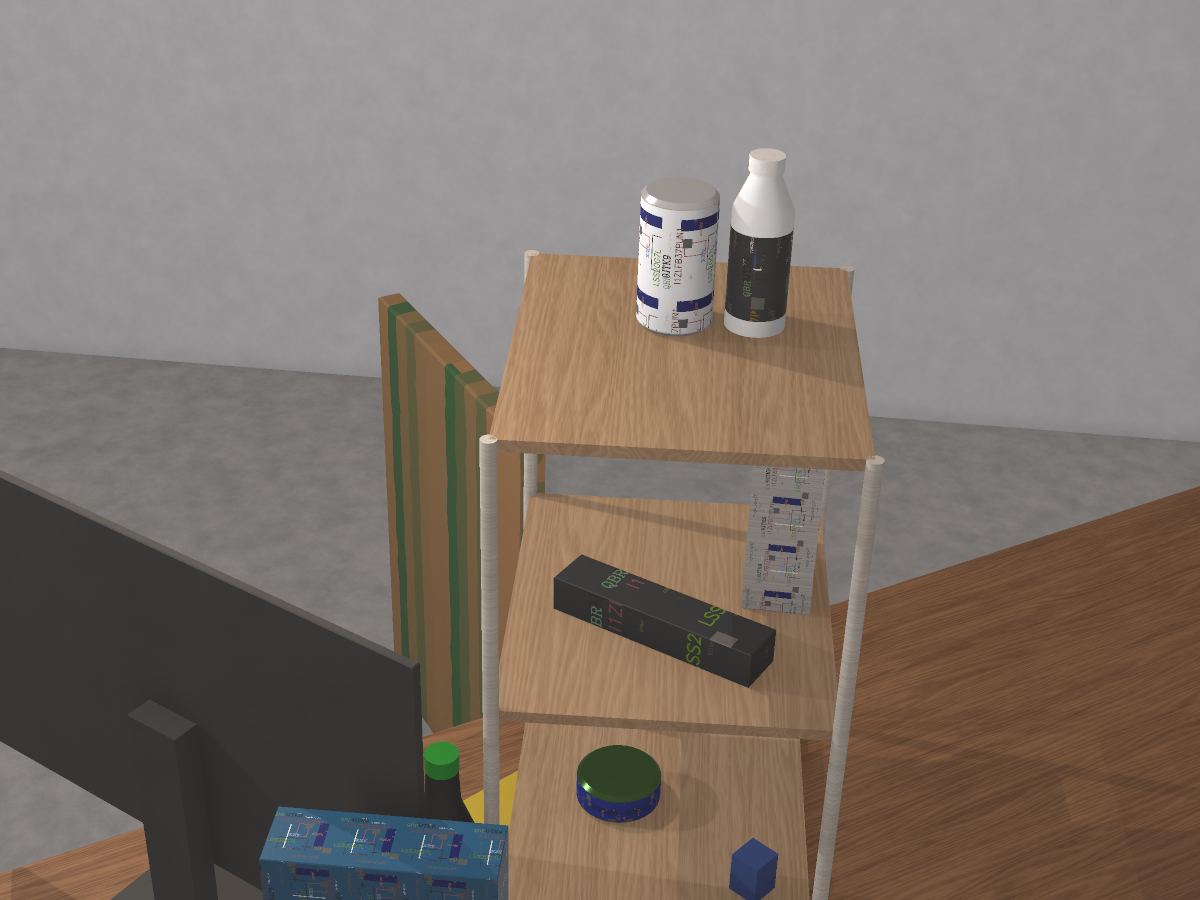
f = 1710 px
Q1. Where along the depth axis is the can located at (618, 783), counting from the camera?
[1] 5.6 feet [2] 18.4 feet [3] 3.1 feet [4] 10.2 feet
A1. [1]

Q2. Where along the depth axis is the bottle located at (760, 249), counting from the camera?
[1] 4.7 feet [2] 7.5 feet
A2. [1]

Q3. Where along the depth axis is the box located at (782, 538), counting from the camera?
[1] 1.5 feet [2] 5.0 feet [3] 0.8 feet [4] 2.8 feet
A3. [2]

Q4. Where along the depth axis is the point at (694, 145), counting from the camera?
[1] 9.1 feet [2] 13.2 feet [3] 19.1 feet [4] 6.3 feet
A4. [2]

